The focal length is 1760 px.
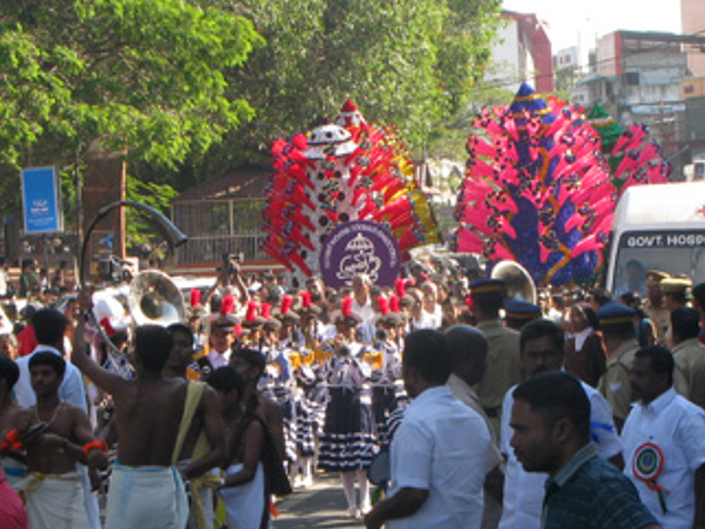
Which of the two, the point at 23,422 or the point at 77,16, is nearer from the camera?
the point at 23,422

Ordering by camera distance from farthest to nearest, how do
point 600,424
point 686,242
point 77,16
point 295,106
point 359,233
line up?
point 295,106, point 77,16, point 359,233, point 686,242, point 600,424

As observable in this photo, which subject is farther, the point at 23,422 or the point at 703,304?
the point at 703,304

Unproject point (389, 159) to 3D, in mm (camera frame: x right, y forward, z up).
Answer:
(454, 21417, 1281)

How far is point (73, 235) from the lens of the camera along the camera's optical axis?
148 ft

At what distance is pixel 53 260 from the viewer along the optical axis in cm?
4696

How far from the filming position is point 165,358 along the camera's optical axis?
840 cm

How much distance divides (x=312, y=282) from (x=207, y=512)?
12.7 m

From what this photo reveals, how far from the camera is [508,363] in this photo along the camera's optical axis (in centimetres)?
983

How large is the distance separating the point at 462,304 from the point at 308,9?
20.1m

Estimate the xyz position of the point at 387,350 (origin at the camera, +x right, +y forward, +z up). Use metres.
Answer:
(0.32, 15.84, -0.77)

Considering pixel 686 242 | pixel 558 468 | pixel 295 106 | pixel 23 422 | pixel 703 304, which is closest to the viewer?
pixel 558 468

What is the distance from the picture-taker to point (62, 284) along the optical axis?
32196 millimetres

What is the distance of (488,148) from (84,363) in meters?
13.1

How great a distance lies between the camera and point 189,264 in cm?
4133

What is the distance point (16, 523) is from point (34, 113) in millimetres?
30307

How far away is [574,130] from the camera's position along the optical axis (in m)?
22.4

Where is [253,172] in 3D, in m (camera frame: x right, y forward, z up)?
(-2.69, 47.93, 2.51)

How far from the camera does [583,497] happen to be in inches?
187

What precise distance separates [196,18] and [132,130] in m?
3.00

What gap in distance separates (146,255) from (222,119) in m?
3.57

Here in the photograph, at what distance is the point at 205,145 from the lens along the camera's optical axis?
3909 centimetres

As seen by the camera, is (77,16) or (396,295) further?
(77,16)
